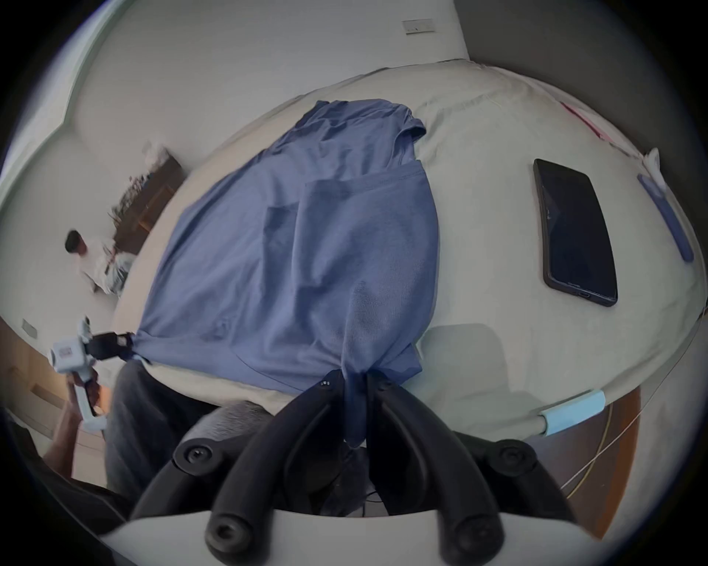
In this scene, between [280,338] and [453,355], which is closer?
[453,355]

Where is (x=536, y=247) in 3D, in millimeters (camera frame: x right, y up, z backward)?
(140, 28, -120)

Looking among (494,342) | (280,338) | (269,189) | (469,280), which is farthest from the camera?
(269,189)

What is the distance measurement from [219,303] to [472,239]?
0.259 meters

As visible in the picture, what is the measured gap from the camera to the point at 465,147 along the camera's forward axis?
0.196 m

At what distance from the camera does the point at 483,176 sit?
0.548 feet

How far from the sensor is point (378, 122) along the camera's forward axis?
28.2 centimetres

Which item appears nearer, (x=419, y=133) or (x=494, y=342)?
(x=494, y=342)

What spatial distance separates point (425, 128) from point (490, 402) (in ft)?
1.095

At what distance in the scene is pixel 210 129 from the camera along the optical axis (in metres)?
1.019

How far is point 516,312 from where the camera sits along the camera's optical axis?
0.112m

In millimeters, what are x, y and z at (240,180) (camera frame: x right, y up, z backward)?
(-243, 220, -370)

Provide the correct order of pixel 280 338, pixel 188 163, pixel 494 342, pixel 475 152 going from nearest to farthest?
pixel 494 342
pixel 280 338
pixel 475 152
pixel 188 163

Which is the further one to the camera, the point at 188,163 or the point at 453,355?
the point at 188,163

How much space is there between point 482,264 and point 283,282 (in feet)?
0.553

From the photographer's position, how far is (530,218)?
0.428ft

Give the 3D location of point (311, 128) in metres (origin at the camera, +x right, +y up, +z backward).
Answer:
(-0.084, 0.309, -0.339)

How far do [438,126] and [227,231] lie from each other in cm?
35.5

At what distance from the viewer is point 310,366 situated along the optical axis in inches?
5.66

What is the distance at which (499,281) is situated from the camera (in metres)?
0.123

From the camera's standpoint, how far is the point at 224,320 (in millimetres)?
195

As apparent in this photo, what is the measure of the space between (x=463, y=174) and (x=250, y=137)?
923mm

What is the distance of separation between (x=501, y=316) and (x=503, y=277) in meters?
0.028
